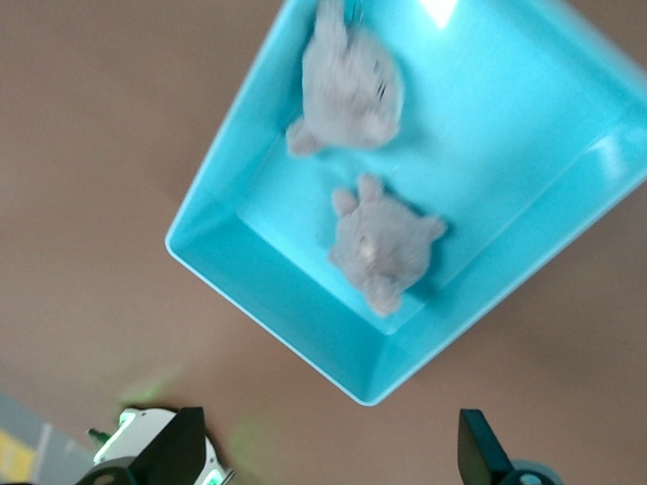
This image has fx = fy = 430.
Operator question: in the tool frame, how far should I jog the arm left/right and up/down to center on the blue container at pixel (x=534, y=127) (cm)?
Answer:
Right 15.6 cm / up 16.5 cm
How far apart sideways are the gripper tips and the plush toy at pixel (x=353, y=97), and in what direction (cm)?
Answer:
Right 0.6 cm
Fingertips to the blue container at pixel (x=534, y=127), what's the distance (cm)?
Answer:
30.8 cm
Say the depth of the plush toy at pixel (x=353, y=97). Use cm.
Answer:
30.4 cm
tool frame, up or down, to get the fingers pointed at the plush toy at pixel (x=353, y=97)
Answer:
Up
